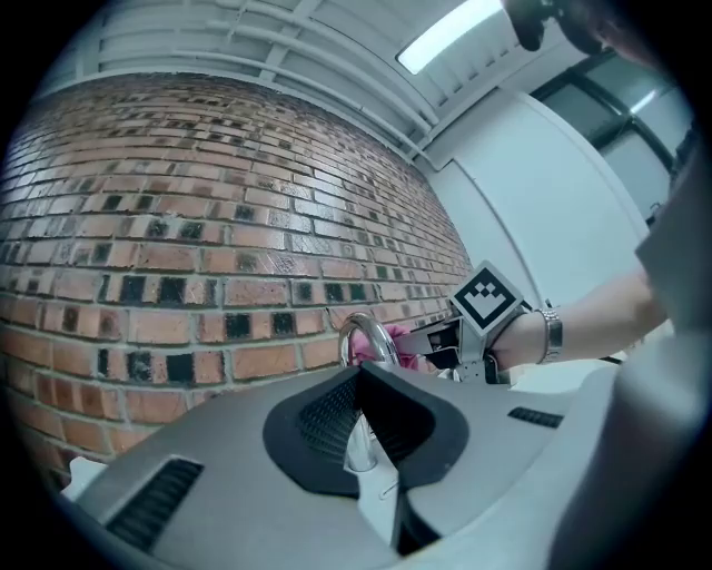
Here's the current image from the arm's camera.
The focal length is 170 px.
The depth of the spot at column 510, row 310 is 146 mm.
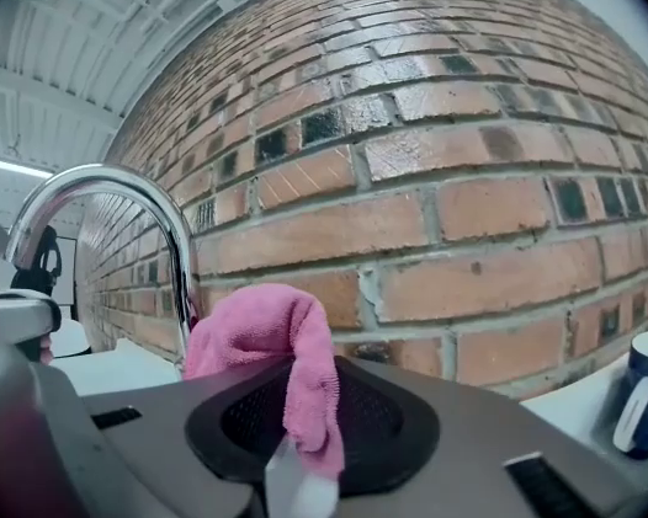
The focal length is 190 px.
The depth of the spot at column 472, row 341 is 121 mm.
